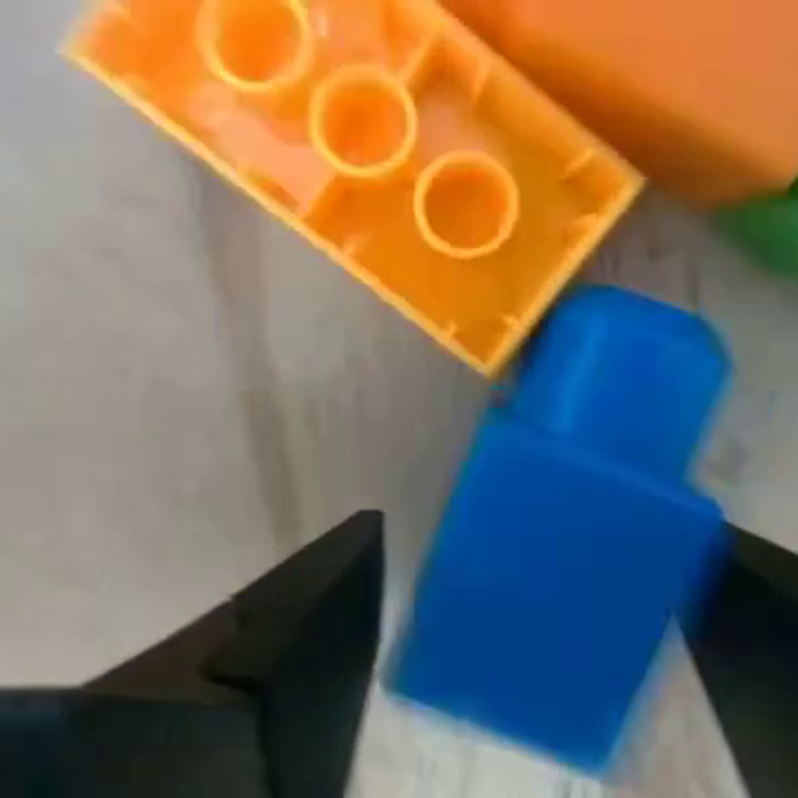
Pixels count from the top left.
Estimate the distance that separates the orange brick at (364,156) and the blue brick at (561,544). Straight line: 51mm.
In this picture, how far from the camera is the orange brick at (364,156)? Approximately 86mm.
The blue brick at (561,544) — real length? Probably 56mm.
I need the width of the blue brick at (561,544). Something like 31mm.
